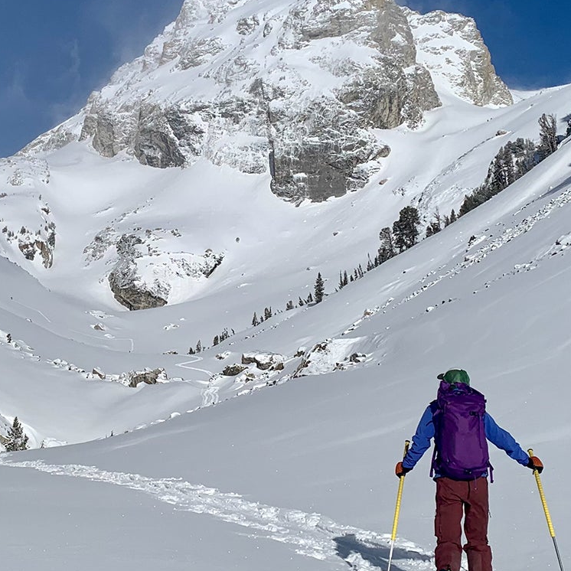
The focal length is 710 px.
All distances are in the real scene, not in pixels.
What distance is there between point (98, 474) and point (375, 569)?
36.3 feet

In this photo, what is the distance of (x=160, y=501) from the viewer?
12.1 m

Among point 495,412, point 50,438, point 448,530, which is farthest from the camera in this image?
point 50,438

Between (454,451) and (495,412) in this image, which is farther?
(495,412)

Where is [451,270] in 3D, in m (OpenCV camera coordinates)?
(9.99, -0.96, 43.39)

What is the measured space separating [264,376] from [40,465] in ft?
56.6

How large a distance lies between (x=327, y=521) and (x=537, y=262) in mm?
18687

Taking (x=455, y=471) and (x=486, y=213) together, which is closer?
(x=455, y=471)

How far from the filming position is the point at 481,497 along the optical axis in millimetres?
6553

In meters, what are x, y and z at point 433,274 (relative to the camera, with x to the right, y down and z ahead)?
(9.66, -0.78, 46.93)

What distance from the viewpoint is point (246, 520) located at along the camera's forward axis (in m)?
10.8

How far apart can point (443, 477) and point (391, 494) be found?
16.1 feet

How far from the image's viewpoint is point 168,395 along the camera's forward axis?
4586 centimetres

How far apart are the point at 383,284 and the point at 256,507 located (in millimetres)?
42893

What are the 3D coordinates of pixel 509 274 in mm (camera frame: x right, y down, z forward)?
(8530, -460, 27481)

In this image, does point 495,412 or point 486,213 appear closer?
point 495,412

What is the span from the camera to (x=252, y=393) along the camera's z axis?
27385 mm

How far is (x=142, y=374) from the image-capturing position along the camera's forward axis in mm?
55070

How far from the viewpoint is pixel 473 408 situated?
266 inches

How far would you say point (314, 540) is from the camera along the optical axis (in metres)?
9.40

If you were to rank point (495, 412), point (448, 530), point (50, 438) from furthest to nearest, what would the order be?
point (50, 438)
point (495, 412)
point (448, 530)

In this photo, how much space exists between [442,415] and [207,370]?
49.7m

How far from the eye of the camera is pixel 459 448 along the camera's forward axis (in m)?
6.51
